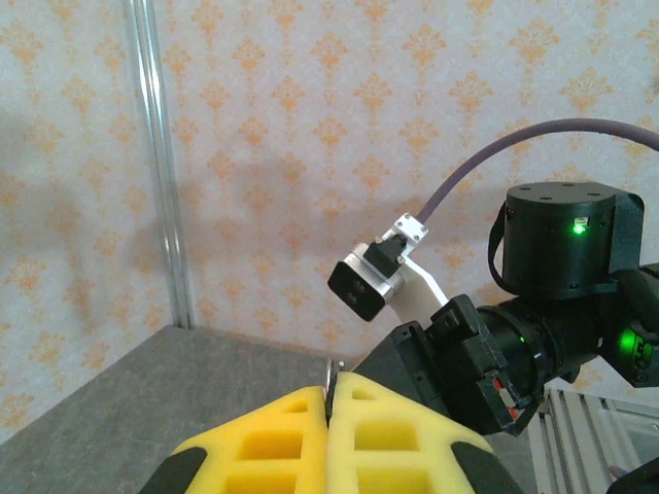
Measured from the camera, pixel x=278, y=97 is 27 inches away.
From the viewpoint of this photo, pixel x=440, y=74 is 23 inches away.
The actual distance between pixel x=278, y=97 and pixel x=37, y=342 is close to 21 inches.
Comparing pixel x=209, y=236 with pixel x=37, y=342, the nearer to the camera is pixel x=37, y=342.
Pixel x=257, y=364 lies at roughly 29 inches from the camera.
From pixel x=247, y=73 to pixel x=257, y=364 it is 20 inches.
